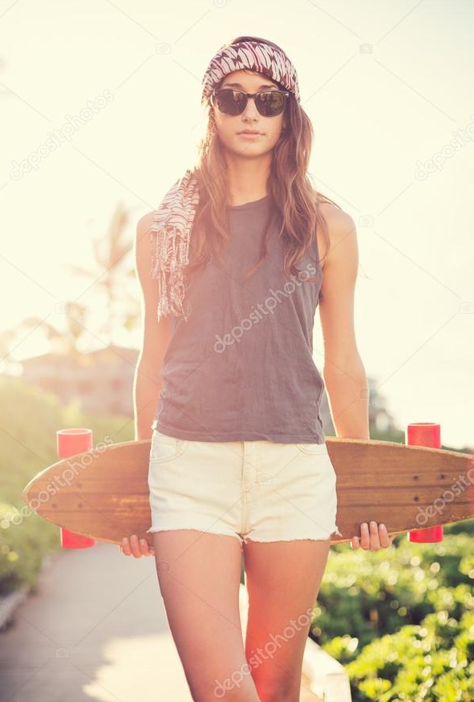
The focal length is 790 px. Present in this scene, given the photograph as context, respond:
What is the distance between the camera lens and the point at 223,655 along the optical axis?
2005 mm

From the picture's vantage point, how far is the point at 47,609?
354 inches

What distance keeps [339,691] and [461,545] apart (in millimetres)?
5394

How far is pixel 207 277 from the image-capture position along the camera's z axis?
2364 mm

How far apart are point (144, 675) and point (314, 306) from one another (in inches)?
164

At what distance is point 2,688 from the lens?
550 centimetres

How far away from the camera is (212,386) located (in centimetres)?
224

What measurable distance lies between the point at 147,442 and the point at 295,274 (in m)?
0.99

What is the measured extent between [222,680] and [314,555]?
459 mm

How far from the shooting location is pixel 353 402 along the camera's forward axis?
2776 mm

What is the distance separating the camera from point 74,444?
3.14m

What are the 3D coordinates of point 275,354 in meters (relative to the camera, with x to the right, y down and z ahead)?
(0.11, 0.01, 2.28)

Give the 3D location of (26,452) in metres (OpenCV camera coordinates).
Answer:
(-3.53, 1.71, 13.24)

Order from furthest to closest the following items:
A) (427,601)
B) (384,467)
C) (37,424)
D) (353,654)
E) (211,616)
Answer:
(37,424)
(427,601)
(353,654)
(384,467)
(211,616)

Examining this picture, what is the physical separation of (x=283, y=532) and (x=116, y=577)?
9.85 m

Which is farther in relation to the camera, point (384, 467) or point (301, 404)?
point (384, 467)

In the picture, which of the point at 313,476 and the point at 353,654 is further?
the point at 353,654

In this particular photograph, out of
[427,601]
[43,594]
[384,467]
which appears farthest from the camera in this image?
[43,594]

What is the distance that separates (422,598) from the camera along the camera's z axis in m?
6.53

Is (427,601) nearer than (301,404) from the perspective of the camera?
No

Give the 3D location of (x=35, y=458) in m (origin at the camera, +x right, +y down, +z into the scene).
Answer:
(-3.43, 1.83, 13.43)

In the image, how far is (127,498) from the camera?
3.14 m

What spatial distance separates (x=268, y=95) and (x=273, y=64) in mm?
100
